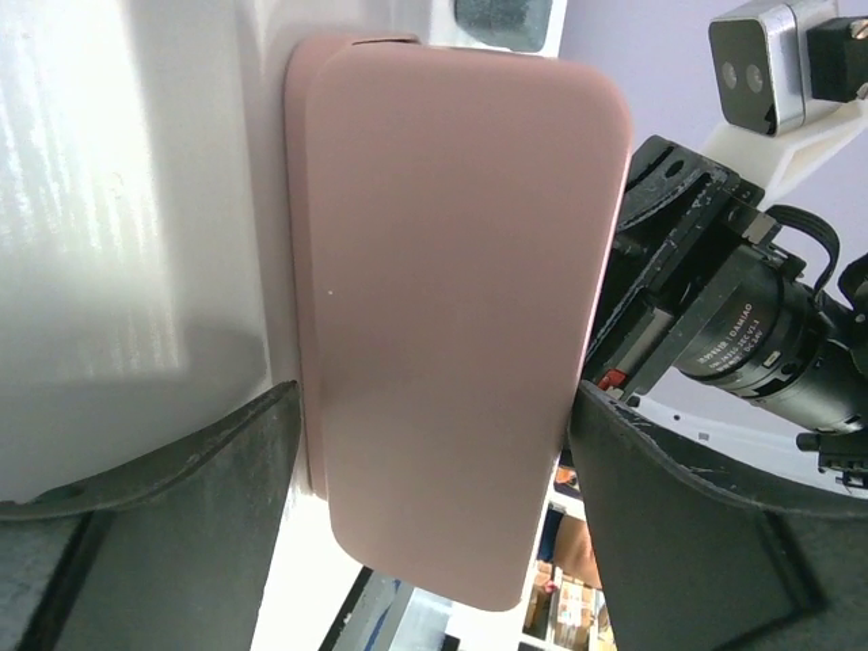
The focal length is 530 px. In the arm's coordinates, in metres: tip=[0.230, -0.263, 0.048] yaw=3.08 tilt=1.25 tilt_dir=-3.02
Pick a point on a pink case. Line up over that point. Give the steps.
Pink case: at (456, 175)
Where the gripper would land: (311, 358)
Offset right in the picture ≈ 0.004 m
Offset up in the picture ≈ 0.062 m
Picture right, in the arm's axes = (cos(yaw), sin(yaw)) = (cos(3.08), sin(3.08)) = (-0.998, 0.062)
Picture up, in the arm's axes = (-sin(yaw), cos(yaw)) = (-0.062, -0.998)
Move = offset right × picture right + offset up × picture up = 0.004 × (-0.998, 0.062) + 0.062 × (-0.062, -0.998) = (-0.008, -0.062) m
Goal = tip + move = (0.230, -0.263) + (-0.008, -0.062) = (0.222, -0.325) m
Distance to move = √((-0.008)² + (-0.062)²) = 0.063 m
Lined up before the move (within 0.02 m)? 0.063 ≥ 0.02, so no
